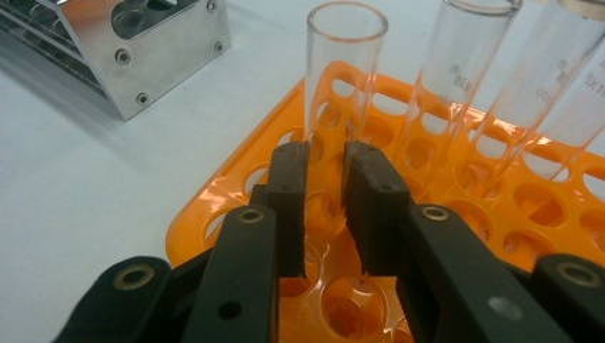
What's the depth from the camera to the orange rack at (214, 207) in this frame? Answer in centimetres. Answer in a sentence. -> The orange rack at (214, 207) sits 10.9 cm from the camera.
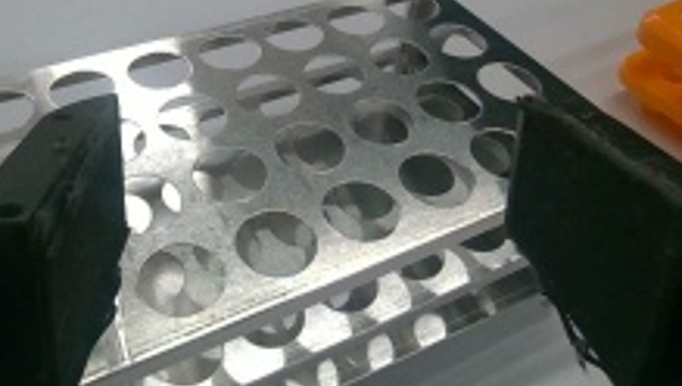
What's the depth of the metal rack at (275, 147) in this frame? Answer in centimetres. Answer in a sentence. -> The metal rack at (275, 147) sits 17.6 cm from the camera.
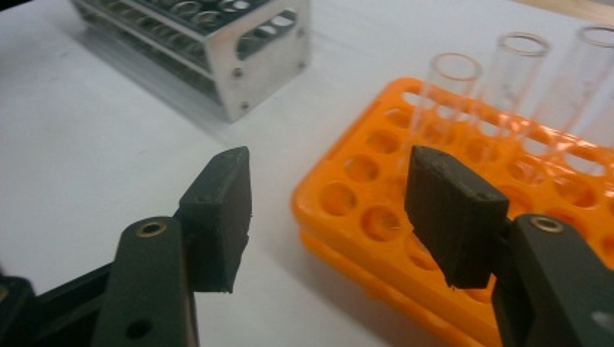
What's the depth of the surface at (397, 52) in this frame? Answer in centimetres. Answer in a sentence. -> The surface at (397, 52) sits 30.1 cm from the camera.
